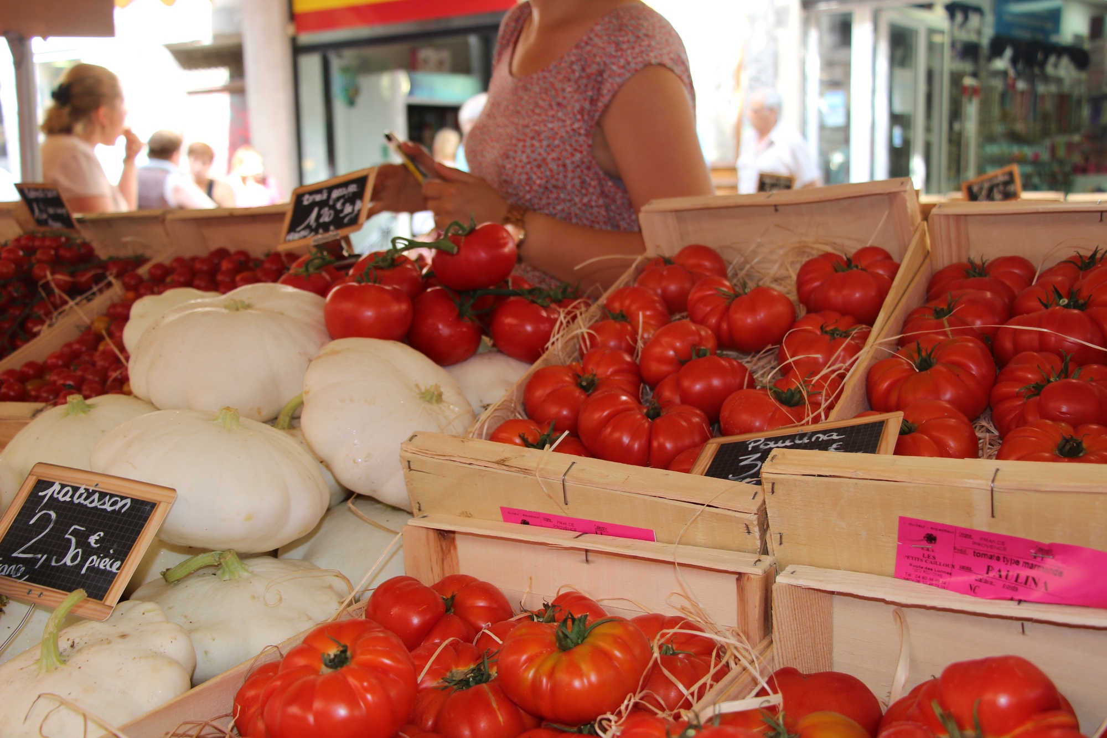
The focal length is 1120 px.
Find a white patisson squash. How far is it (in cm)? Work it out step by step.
Position in the image: (220, 476)
Edge pixels: (103, 439), (322, 512)
Apparent span = sqrt((322 - 103)^2 + (512 - 439)^2) = 231 px
Real span ≈ 17.5 cm
Depth = focal length * real span / apparent span = 1120 * 17.5 / 231 = 84.8 cm
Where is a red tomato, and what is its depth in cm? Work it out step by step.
Position in the image: (572, 667)
Edge pixels: (499, 676), (650, 656)
Apparent span = sqrt((650 - 499)^2 + (676 - 656)^2) = 152 px
Real span ≈ 8.7 cm
Depth = focal length * real span / apparent span = 1120 * 8.7 / 152 = 64.1 cm
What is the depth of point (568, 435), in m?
0.899
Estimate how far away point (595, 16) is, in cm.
120.9
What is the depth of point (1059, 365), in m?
0.826
